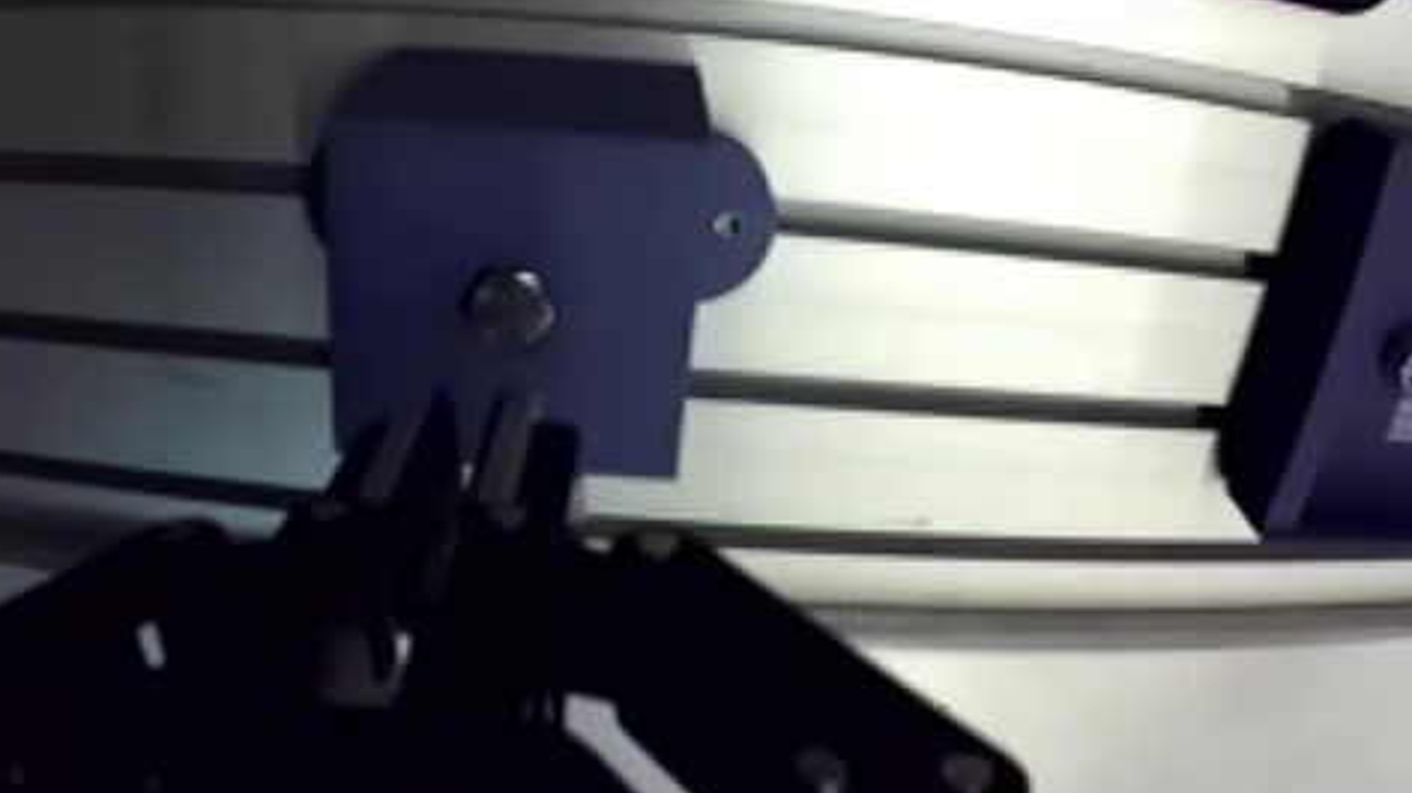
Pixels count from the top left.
- From this photo, how wide is the bolt near (510, 306)?
- 18 millimetres
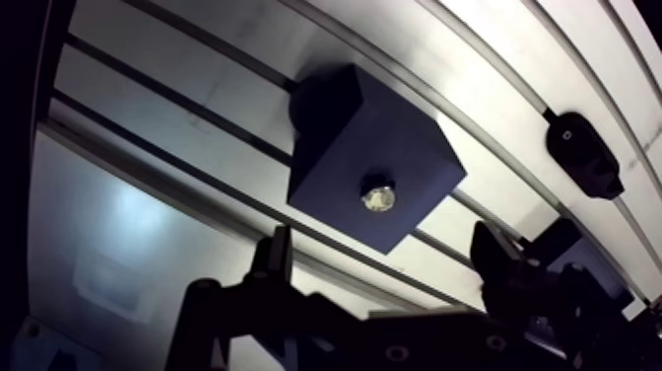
- From this photo, how wide is the shiny metal bolt near (377, 198)?
- 17 millimetres
